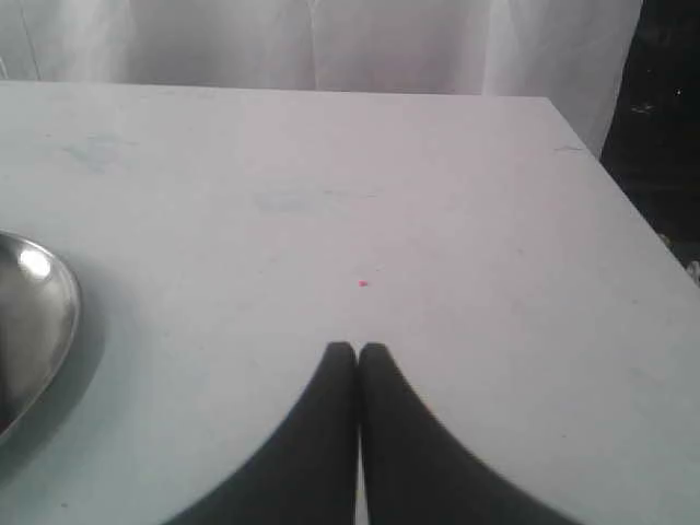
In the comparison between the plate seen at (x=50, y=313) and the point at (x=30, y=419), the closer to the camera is the point at (x=30, y=419).
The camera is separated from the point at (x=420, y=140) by 0.59 meters.
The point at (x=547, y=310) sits 0.38 meters from the camera.
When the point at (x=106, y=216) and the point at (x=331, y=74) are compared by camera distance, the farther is the point at (x=331, y=74).
